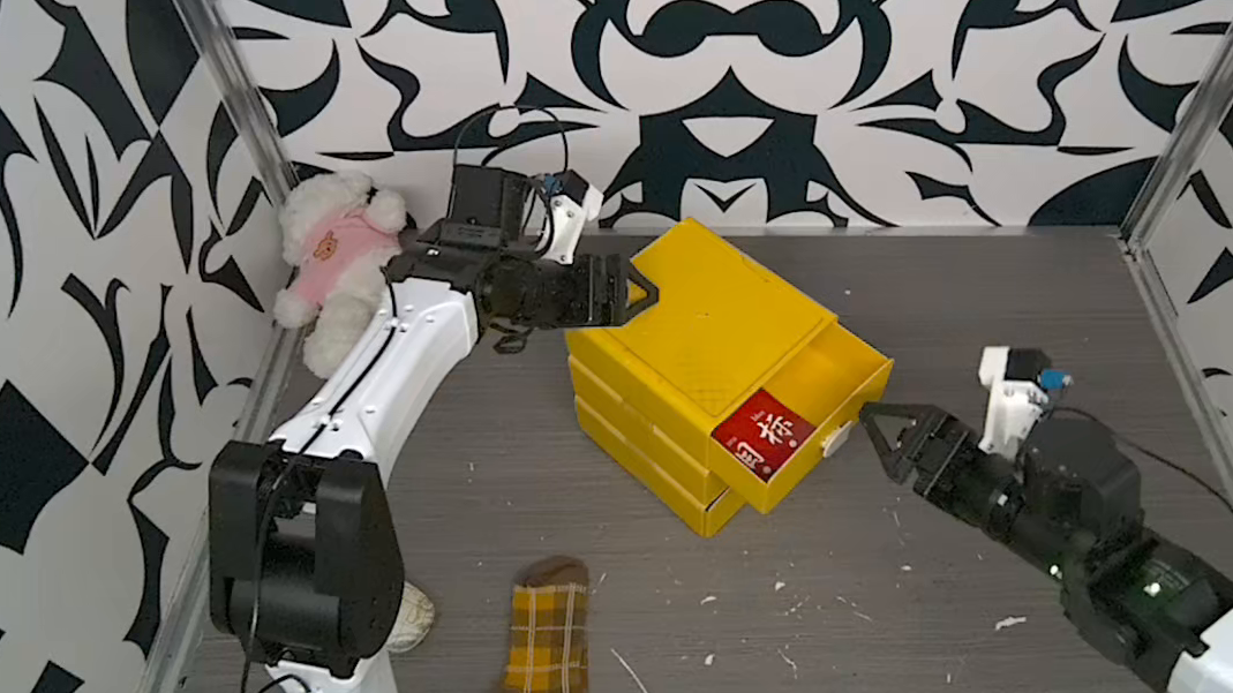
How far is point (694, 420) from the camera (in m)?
0.78
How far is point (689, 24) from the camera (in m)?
1.03
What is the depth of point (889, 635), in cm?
88.7
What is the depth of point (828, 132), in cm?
115.2
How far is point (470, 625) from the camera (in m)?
0.88
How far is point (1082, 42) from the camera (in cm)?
104.9
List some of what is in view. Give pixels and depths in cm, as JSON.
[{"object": "yellow plaid sock", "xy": [547, 687], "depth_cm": 83.2}, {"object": "white teddy bear pink shirt", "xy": [338, 231], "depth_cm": 109.3}]
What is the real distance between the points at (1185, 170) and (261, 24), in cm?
117.0
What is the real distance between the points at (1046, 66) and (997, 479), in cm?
64.7
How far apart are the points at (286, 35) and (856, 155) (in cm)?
72.3
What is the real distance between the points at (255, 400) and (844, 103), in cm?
84.1
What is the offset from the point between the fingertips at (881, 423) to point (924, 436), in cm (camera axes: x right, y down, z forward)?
1.2, -0.1, -9.5
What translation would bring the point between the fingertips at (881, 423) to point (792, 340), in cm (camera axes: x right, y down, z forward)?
-6.9, -7.1, 7.2
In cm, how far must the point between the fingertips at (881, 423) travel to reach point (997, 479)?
13.1
